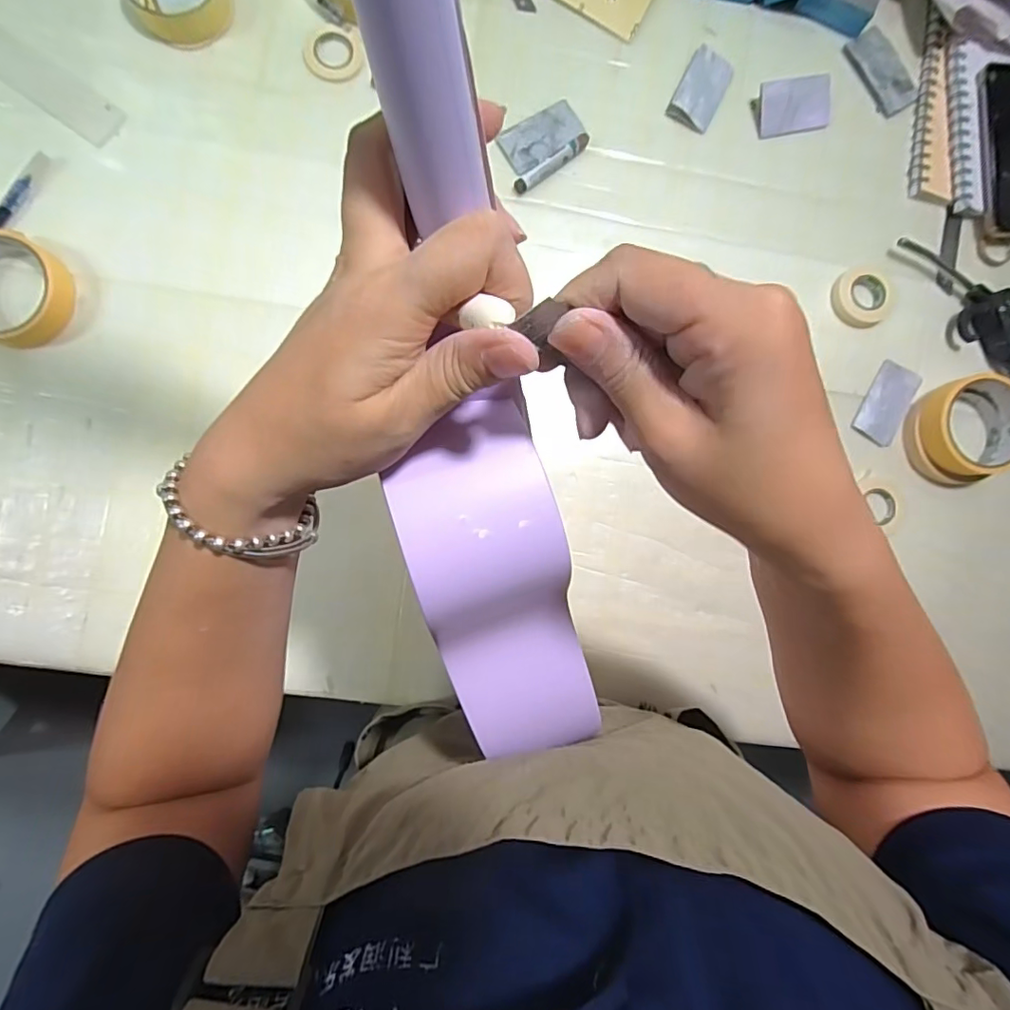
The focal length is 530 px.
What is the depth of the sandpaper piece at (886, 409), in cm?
49.8
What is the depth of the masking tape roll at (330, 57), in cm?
46.7
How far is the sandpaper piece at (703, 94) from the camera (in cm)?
49.1
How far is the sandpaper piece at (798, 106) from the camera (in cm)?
49.2
